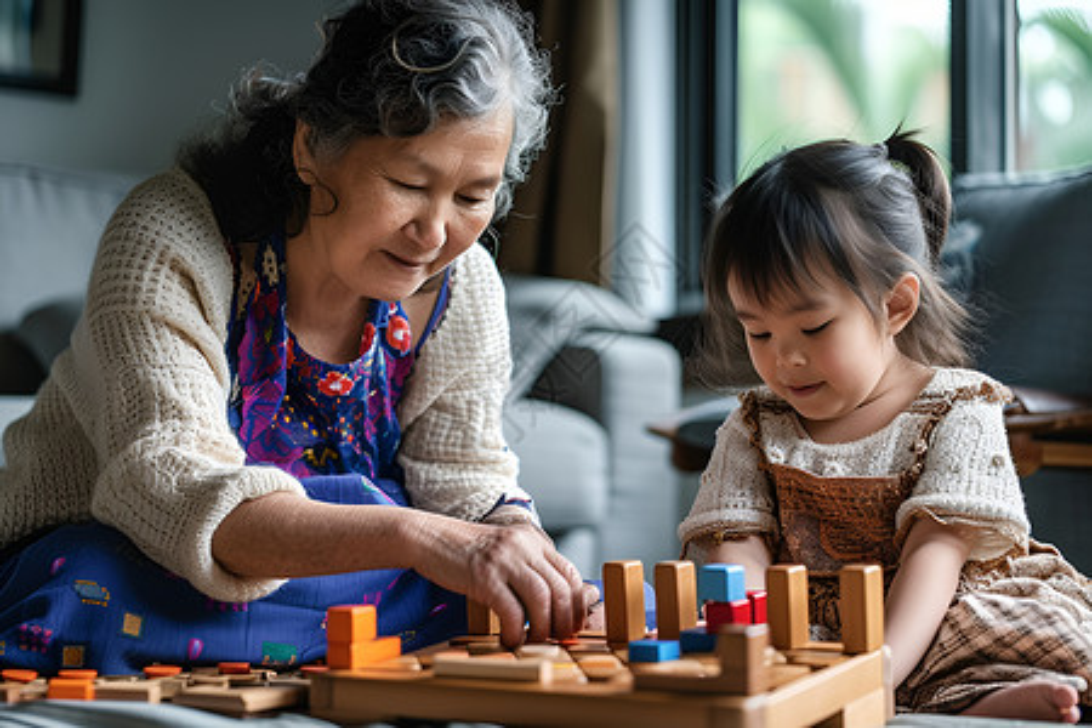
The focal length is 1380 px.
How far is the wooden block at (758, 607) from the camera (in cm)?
101.1
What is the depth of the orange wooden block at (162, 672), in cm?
107.8
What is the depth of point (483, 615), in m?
1.11
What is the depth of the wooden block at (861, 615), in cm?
96.5
